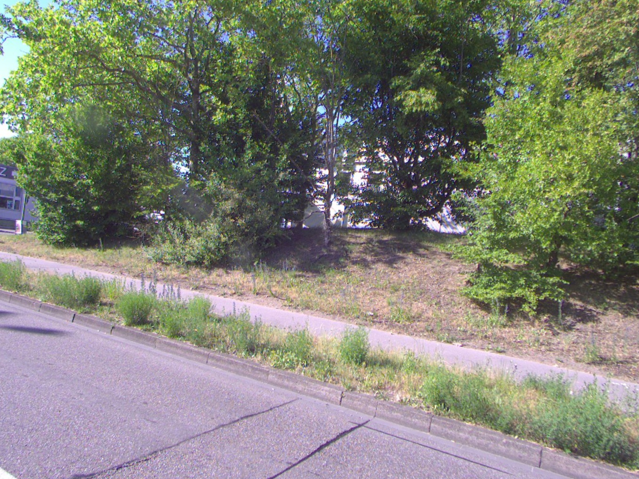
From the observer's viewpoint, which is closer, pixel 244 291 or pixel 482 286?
pixel 482 286

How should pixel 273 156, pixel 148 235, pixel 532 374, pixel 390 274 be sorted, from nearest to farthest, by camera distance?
pixel 532 374, pixel 390 274, pixel 273 156, pixel 148 235

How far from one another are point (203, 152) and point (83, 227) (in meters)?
5.01

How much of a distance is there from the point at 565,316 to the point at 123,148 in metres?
15.3

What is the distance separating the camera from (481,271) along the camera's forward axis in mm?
10954

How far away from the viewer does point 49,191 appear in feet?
58.4

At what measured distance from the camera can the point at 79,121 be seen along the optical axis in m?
18.3

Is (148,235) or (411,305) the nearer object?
(411,305)

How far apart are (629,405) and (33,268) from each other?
44.9ft

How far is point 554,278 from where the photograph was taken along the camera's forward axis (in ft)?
32.0

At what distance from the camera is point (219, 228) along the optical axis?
45.2 feet

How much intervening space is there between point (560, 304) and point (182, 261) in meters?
9.94

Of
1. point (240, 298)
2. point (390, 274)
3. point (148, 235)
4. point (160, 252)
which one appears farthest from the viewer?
point (148, 235)

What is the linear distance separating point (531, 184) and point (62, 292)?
8892mm

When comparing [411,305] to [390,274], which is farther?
[390,274]

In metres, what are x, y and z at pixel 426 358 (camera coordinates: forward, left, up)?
(6.32, -1.43, -1.55)

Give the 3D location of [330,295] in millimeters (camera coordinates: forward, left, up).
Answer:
(11435, -250, -1330)

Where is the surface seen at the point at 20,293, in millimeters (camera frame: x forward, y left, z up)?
(8739, 5813, -1009)

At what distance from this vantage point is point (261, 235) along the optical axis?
1396cm

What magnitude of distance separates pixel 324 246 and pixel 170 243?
4.82 metres

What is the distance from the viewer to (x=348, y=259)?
13.5 meters

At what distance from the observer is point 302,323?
359 inches

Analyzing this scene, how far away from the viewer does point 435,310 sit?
33.9 ft
